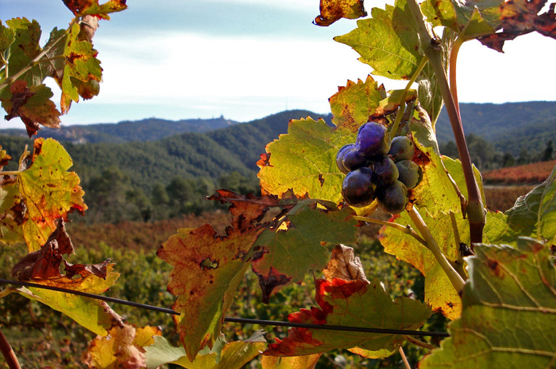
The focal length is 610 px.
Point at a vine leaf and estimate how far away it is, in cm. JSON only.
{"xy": [212, 268], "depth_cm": 26.3}
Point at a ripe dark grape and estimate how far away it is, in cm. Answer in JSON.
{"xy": [359, 187], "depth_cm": 24.5}
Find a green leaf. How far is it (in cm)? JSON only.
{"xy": [350, 313], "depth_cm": 27.1}
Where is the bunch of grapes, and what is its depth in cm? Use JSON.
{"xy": [378, 168], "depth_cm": 24.8}
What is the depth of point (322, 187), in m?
0.314
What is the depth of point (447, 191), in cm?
26.2
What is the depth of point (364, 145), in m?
0.249
